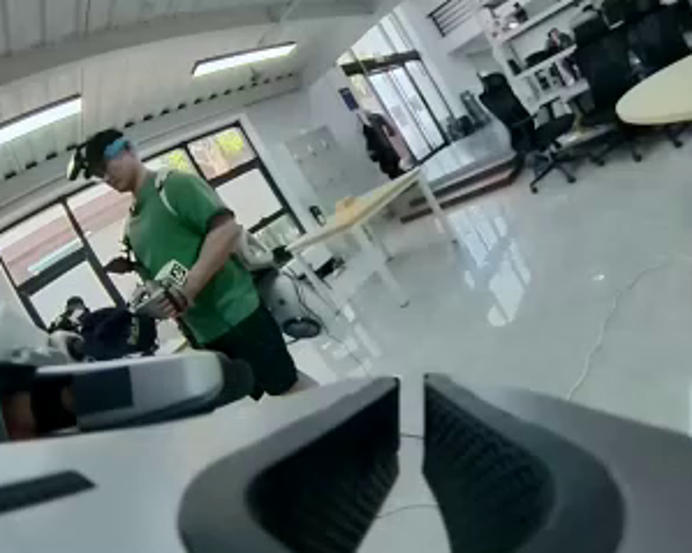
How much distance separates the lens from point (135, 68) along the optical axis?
102.20 inches

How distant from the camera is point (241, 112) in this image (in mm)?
4417

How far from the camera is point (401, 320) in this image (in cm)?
238.8

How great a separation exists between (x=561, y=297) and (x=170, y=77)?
3.857 m

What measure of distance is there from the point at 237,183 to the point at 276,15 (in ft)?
7.705

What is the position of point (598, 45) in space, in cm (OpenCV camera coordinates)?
(199.1, -182.1, 193.8)

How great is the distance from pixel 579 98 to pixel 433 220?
2.100 m

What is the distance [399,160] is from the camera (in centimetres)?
538.2

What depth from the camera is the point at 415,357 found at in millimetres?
1917

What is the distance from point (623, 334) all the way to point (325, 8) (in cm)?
394.6

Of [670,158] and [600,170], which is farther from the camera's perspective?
[600,170]

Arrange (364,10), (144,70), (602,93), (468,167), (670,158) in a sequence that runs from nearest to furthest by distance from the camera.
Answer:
(670,158), (602,93), (144,70), (364,10), (468,167)

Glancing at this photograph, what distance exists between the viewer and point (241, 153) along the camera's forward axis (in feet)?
15.389

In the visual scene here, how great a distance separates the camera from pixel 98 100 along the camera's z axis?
106.93 inches

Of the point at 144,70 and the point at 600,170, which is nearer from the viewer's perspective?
the point at 600,170

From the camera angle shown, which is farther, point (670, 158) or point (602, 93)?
point (602, 93)

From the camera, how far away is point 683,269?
1.023 m

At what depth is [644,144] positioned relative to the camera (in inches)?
79.61

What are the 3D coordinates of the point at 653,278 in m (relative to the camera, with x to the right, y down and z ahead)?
(1.261, 0.066, 1.126)

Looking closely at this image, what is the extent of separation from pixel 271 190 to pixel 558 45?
13.372 ft

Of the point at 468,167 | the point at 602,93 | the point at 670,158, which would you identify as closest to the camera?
the point at 670,158

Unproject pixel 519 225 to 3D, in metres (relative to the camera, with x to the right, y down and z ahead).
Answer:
(1.311, -0.358, 2.422)

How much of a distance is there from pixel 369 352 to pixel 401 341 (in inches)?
9.95
